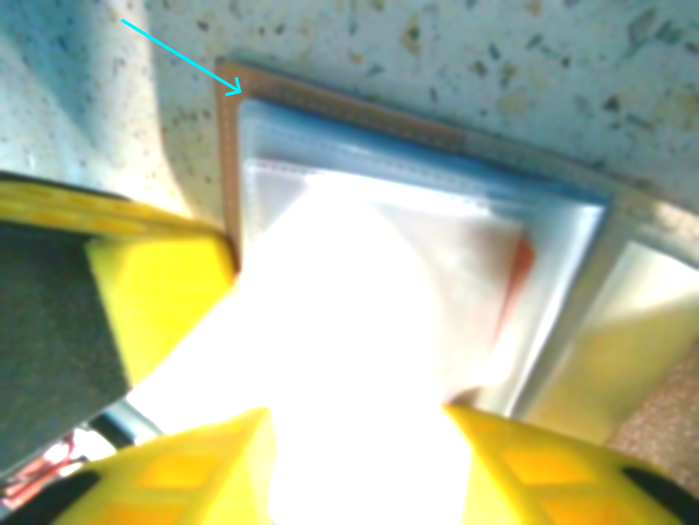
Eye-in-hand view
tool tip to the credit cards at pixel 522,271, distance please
49 mm.
